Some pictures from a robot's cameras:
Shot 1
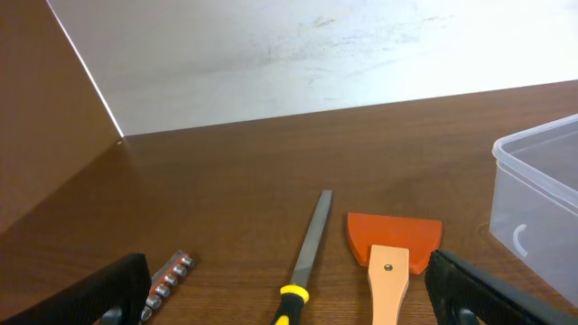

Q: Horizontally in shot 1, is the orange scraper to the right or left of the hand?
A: right
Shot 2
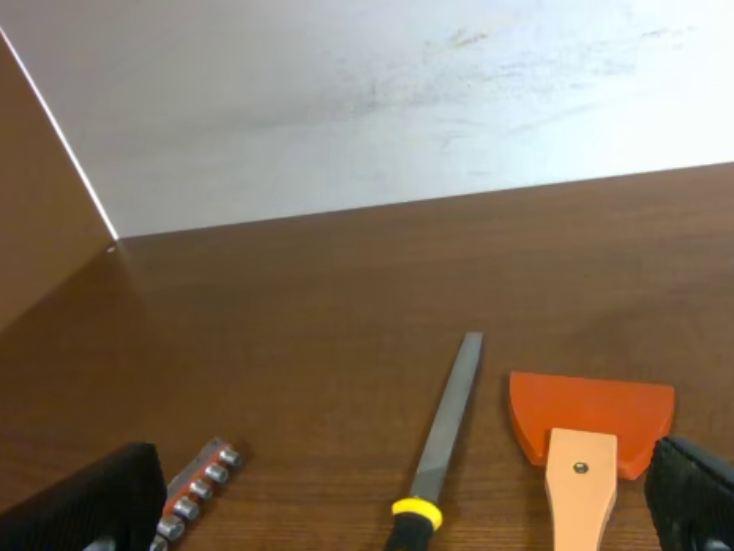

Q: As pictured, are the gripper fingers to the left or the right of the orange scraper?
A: left
